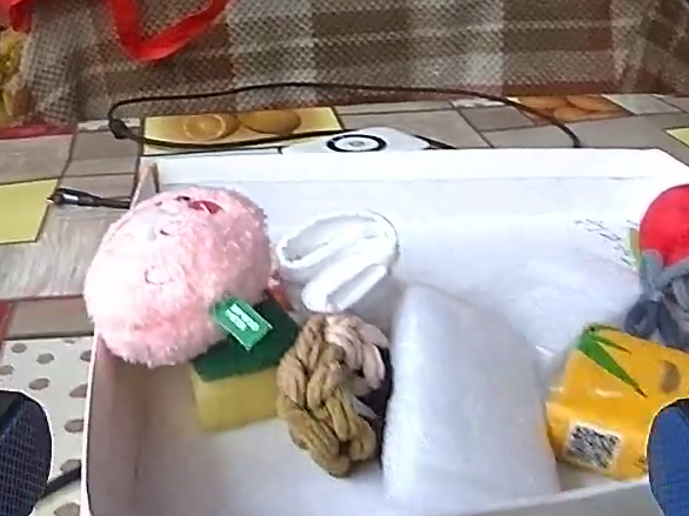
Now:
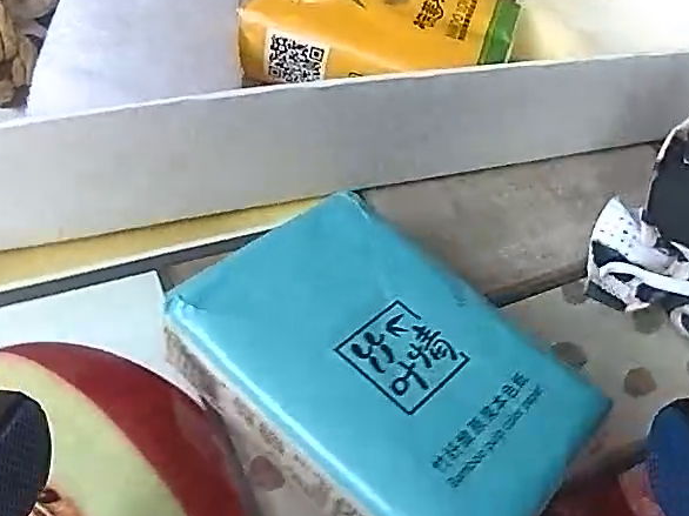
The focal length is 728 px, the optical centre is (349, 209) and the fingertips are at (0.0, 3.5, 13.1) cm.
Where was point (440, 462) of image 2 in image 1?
out of view
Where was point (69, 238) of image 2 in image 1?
out of view
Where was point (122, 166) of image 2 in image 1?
out of view
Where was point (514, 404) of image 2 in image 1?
out of view
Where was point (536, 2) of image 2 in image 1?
out of view
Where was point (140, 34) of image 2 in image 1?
[476, 433]
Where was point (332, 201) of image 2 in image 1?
out of view
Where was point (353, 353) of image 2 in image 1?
out of view
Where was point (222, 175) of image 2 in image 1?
out of view
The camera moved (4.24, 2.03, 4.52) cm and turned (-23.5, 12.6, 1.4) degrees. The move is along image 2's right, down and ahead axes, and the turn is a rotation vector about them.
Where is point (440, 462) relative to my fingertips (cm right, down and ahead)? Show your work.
Same point in image 1: out of view, so can't triangulate
Depth by eye ≈ 11.1 cm
Right of the camera ≈ 1.5 cm
Down from the camera ≈ 4.1 cm
From the fingertips = (right, down, depth) - fingertips = (1.5, 4.1, 11.1) - (0.0, 3.5, 13.1) = (1.5, 0.6, -2.0) cm
Between the fingers? yes
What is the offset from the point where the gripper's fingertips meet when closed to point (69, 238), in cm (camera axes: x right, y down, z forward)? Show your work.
Same point in image 1: out of view, so can't triangulate
Depth by eye ≈ 16.3 cm
Right of the camera ≈ -6.6 cm
Down from the camera ≈ 0.7 cm
From the fingertips = (right, down, depth) - fingertips = (-6.6, 0.7, 16.3) - (0.0, 3.5, 13.1) = (-6.6, -2.8, 3.2) cm
Between the fingers? no
